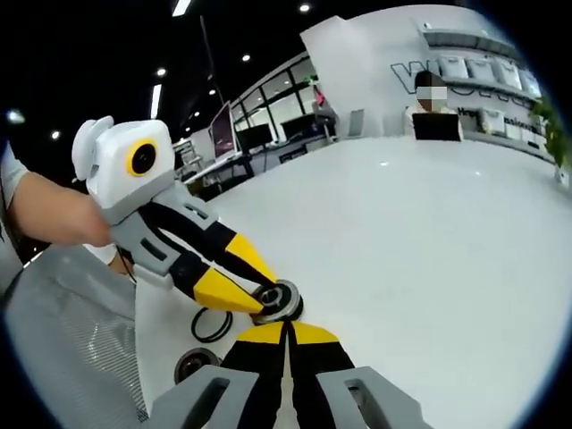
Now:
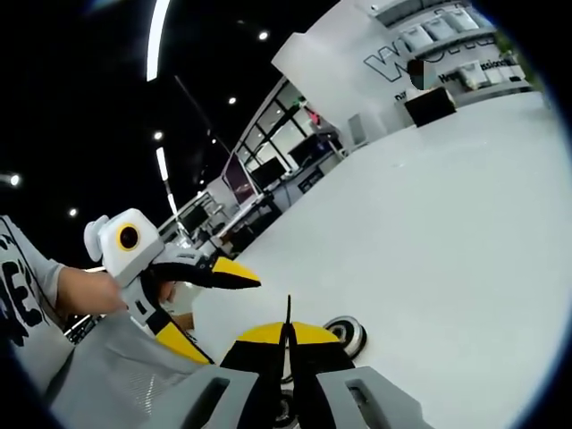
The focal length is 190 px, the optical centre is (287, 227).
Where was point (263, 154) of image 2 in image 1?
[256, 117]
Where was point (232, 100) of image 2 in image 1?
[246, 57]
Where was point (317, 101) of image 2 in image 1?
[328, 85]
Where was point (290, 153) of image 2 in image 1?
[282, 124]
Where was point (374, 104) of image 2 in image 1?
[382, 106]
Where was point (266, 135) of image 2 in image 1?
[266, 101]
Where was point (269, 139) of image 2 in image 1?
[267, 106]
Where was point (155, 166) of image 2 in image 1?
[149, 100]
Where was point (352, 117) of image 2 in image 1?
[356, 110]
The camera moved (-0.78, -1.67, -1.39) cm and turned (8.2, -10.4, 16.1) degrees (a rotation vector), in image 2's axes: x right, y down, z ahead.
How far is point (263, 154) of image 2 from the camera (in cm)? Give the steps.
Match in image 1: (256, 117)
Lens distortion: too large to triangulate
Depth by eye ≈ 406.8 cm
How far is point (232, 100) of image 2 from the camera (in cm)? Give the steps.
Match in image 1: (246, 57)
Lens distortion: too large to triangulate
Depth by eye ≈ 254.8 cm
